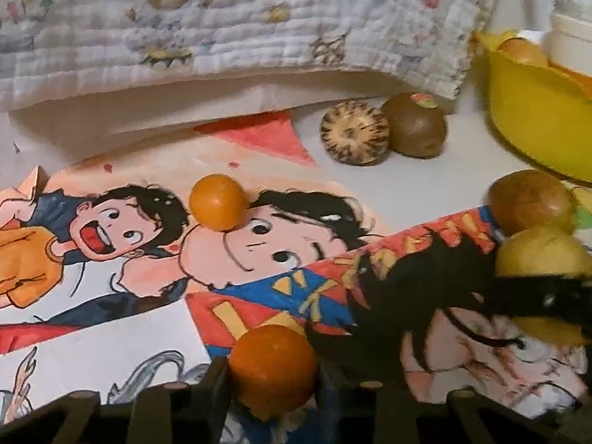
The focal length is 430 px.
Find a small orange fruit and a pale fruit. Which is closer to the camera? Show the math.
Small orange fruit: at (274, 372), depth ≈ 13.5 cm
Pale fruit: at (519, 52), depth ≈ 30.0 cm
Depths: 13.5 < 30.0
Closer: small orange fruit
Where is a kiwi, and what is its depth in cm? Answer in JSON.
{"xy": [416, 124], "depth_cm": 31.5}
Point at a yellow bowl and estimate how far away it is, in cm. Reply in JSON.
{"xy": [568, 136], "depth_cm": 28.4}
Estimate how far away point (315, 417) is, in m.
0.17
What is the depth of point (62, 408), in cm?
8.8
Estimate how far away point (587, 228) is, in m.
0.27
